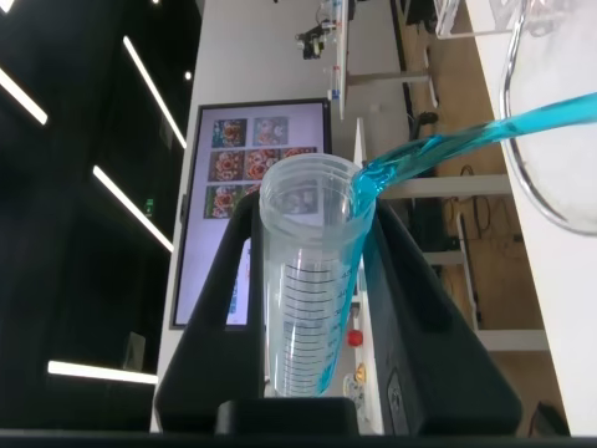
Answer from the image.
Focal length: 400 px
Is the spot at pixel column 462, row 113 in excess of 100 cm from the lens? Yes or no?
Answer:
Yes
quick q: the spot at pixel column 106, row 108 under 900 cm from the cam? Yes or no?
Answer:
Yes
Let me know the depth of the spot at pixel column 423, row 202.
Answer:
306 cm
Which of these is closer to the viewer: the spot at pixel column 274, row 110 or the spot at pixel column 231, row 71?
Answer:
The spot at pixel column 274, row 110
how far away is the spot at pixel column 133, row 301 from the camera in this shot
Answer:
547 cm
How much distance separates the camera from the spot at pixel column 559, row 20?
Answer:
27 cm
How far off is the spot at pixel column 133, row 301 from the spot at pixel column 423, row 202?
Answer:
422 cm
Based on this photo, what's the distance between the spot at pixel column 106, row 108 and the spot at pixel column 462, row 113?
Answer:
420 cm
